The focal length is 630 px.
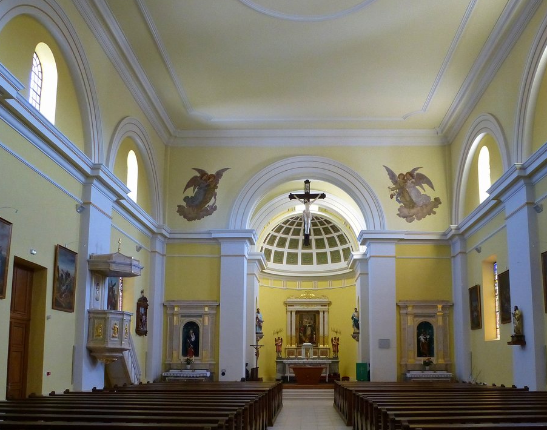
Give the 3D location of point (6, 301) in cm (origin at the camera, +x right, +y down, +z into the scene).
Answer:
(-386, 125, 928)

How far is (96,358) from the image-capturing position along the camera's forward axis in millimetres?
12225

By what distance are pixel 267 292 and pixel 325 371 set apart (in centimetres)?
452

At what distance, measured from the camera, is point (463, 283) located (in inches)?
683

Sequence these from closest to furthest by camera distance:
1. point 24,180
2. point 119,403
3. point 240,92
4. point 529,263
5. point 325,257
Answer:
point 119,403 < point 24,180 < point 529,263 < point 240,92 < point 325,257

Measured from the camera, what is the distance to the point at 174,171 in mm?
18819

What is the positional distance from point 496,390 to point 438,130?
980 cm

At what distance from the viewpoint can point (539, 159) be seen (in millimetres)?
11209

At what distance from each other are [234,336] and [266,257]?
11.0m

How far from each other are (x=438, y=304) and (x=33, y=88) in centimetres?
1216

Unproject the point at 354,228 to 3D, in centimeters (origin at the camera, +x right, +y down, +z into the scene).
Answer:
(323, 55, 2511)

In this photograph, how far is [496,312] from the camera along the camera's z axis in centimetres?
1542

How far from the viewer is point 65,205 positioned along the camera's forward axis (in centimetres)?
1149

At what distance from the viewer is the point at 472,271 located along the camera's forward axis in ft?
55.2

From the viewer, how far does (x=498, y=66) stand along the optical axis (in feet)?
44.6

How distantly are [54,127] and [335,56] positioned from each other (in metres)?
6.64

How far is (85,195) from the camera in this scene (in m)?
12.3

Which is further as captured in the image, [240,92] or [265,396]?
[240,92]

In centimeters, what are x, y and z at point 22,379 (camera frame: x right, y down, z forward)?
(-403, 265, 1031)

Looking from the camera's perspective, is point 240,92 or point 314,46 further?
point 240,92

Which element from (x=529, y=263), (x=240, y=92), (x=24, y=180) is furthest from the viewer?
(x=240, y=92)

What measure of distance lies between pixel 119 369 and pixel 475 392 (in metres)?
7.86

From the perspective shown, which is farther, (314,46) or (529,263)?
(314,46)
